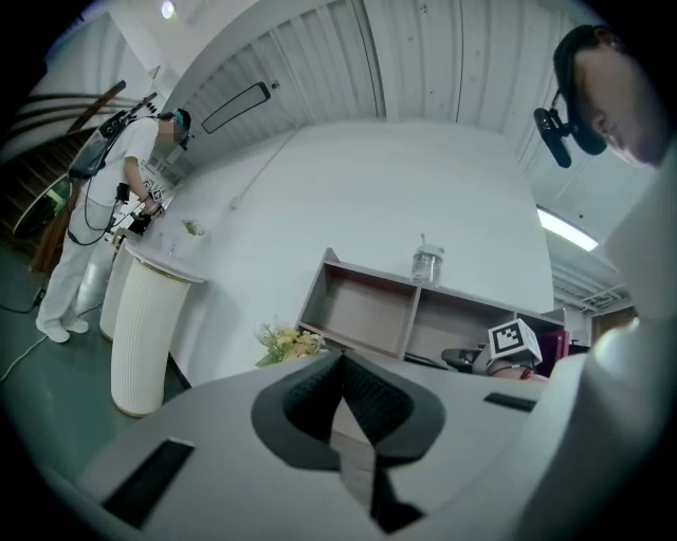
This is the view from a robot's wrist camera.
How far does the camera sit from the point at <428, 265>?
44.9cm
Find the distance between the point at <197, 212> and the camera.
132.7cm
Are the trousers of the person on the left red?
No, the trousers of the person on the left are white.
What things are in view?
Two people, a shelf, a glass jar, flowers, a fluted pedestal table, a gripper
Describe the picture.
A fisheye view past a dark gripper shows a white room with two people wearing head-mounted gear, a low shelf unit, some flowers and a fluted pedestal table.
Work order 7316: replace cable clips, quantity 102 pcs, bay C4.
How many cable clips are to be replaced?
The work order calls for 102 pcs.
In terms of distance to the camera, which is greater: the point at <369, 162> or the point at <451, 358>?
the point at <369, 162>
